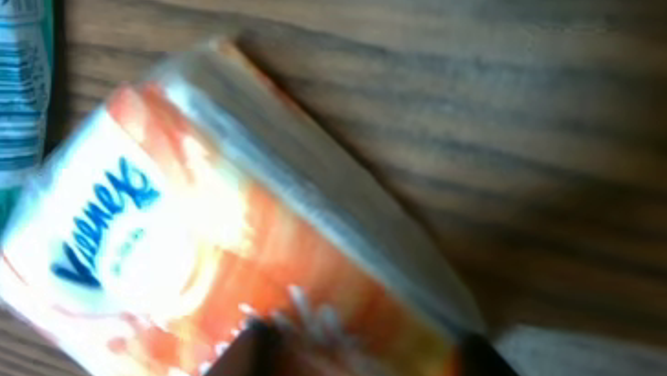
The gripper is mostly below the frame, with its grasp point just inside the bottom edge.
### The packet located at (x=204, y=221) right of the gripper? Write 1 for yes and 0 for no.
0

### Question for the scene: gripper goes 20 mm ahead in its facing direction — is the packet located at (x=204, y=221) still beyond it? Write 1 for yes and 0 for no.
0

